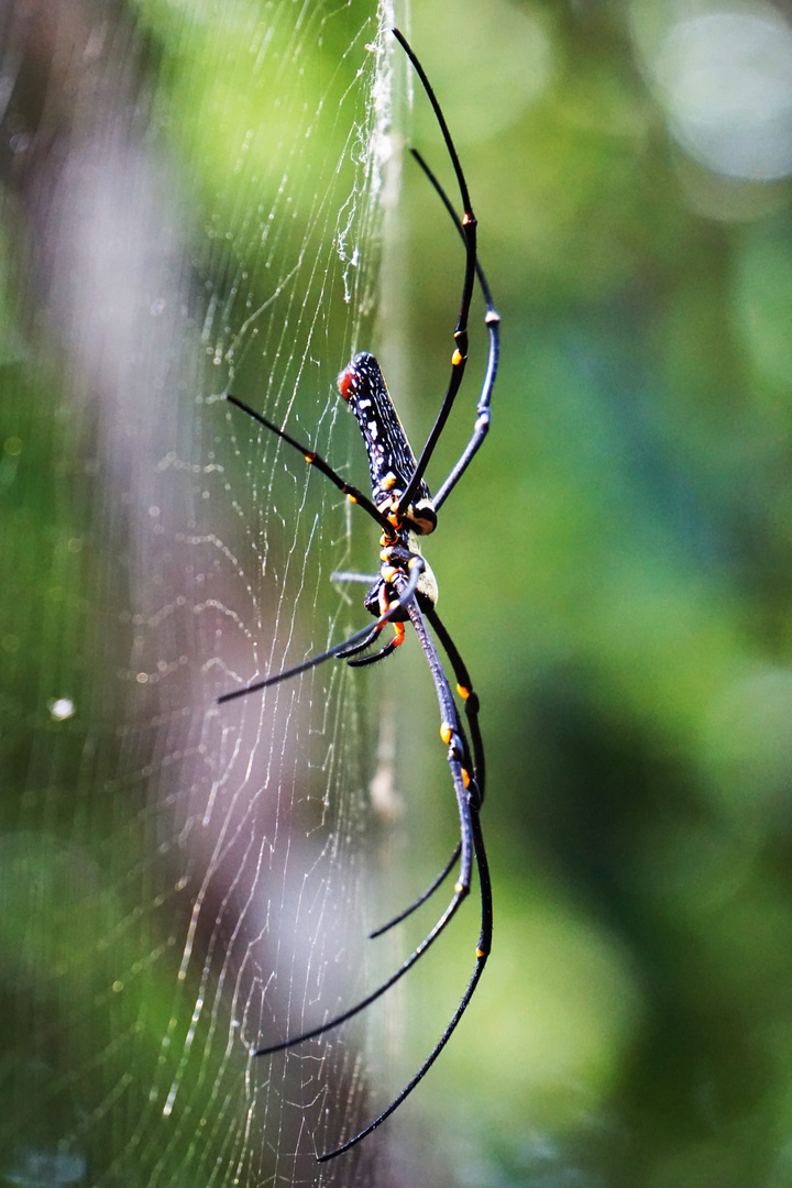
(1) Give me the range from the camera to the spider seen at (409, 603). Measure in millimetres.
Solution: approximately 166 mm
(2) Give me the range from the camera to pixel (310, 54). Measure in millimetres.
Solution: approximately 213 mm
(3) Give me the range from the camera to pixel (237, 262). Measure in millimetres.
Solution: approximately 220 mm
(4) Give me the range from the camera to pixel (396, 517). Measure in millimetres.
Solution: approximately 167 mm
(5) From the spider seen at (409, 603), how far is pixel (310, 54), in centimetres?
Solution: approximately 11.3 cm
